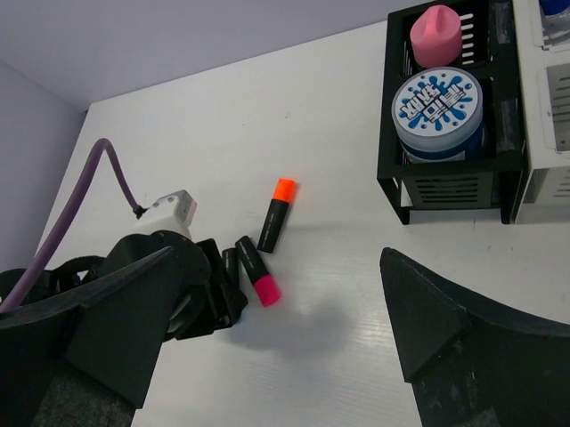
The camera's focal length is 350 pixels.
Less than 80 centimeters between the lens and the pink-capped tube located at <256, 264>? (Y/N)
Y
which one closer to camera, the orange-ended marker located at <277, 214> or the white box located at <539, 200>?
the white box
Estimate depth: the black box located at <445, 190>. I need it in centimeters.
31.9 centimeters
